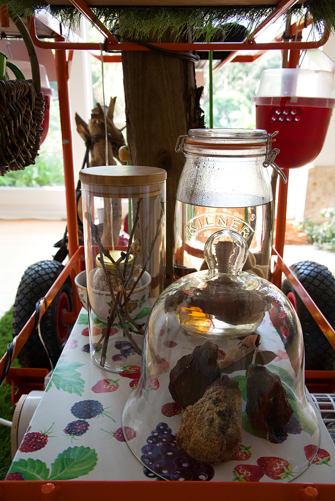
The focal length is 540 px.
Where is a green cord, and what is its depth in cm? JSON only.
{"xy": [211, 87], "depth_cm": 86.3}
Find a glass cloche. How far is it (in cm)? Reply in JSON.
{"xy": [223, 378], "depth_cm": 60.4}
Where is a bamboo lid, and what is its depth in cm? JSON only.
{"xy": [122, 175], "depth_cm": 65.5}
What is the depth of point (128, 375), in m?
0.71
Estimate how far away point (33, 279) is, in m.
1.04
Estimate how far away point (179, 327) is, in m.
0.64
